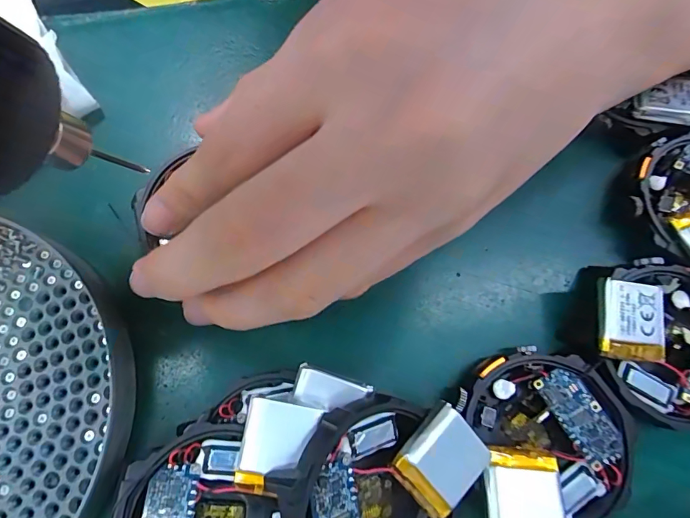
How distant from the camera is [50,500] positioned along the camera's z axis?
108 millimetres

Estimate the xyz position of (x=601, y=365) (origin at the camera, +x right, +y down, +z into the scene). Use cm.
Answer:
(7.4, 3.1, 13.3)

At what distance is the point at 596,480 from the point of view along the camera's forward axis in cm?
12.9

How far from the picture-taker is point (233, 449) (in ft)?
0.357

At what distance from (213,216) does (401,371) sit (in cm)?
12.1

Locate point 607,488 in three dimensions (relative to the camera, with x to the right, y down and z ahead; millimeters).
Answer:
(73, 64, 128)

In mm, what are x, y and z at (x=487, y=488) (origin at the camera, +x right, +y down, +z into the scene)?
(38, 62, 120)

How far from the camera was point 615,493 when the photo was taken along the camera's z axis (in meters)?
0.127

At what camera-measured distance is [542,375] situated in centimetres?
13.3

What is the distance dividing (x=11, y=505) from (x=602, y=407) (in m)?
0.167

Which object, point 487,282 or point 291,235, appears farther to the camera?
point 487,282

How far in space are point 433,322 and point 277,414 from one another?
0.089 meters

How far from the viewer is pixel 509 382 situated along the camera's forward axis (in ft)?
0.436

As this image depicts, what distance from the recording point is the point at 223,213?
0.086 meters

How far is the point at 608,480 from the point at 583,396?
0.075ft

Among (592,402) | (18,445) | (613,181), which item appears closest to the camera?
(18,445)

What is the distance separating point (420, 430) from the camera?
0.368 ft

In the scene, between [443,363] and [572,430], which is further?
[443,363]

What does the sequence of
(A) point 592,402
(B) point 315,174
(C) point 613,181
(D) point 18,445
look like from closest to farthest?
(B) point 315,174 → (D) point 18,445 → (A) point 592,402 → (C) point 613,181

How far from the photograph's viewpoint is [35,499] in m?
0.108

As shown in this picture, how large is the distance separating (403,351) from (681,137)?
0.128 meters

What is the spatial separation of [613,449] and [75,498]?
0.496 feet

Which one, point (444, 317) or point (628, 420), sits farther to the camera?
point (444, 317)
